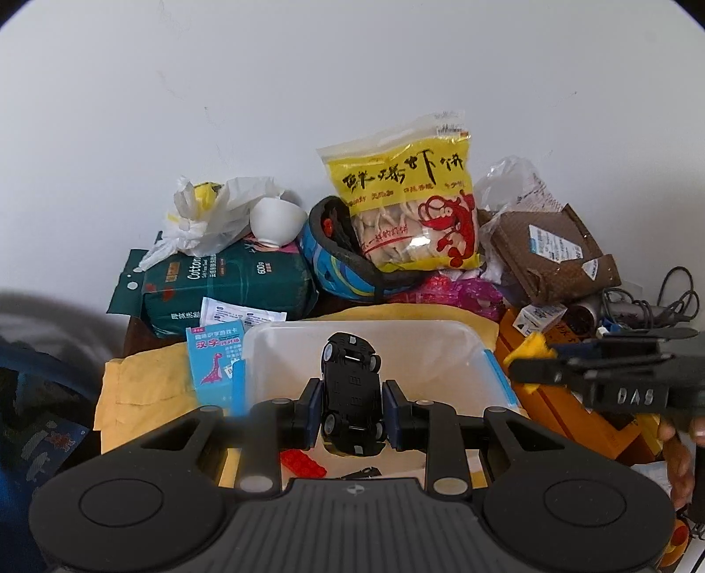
I want to know how far the bin @ [467, 348] is from the camera. (Unit: inches) Format: JSON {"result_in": 15}
Say whether the white bowl @ [276, 223] sits closer to the lens than the crumpled plastic bag @ [207, 212] does. Format: JSON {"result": false}
hey which is further back, the yellow cloth @ [146, 384] or the black toy car @ [351, 392]
Format: JSON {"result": "yellow cloth"}
How far from the white bowl @ [276, 223] is the black toy car @ [351, 392]? (Unit: inches) Format: JSON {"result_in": 17}
Compute the depth of pixel [272, 295] in camera coordinates. (Unit: inches) Format: JSON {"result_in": 19}
